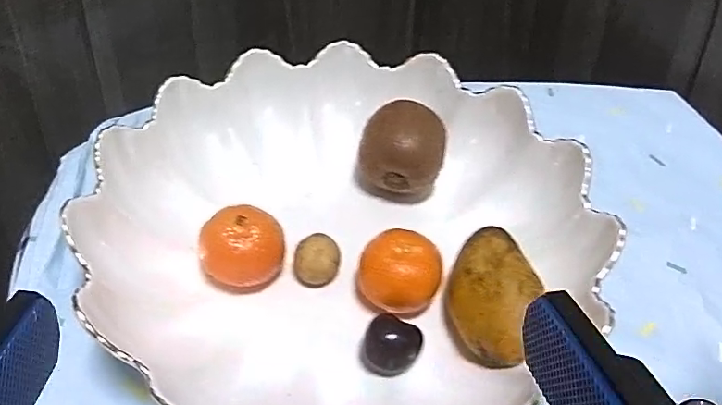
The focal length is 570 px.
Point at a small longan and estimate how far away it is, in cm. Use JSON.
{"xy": [315, 258], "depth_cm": 29.7}
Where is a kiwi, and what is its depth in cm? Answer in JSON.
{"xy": [401, 148], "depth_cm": 33.8}
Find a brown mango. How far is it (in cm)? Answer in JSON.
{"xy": [490, 295], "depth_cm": 25.0}
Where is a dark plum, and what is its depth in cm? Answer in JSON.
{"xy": [392, 344], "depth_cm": 25.2}
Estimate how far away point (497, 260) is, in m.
0.263
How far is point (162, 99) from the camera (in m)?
0.347
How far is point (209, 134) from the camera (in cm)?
36.4
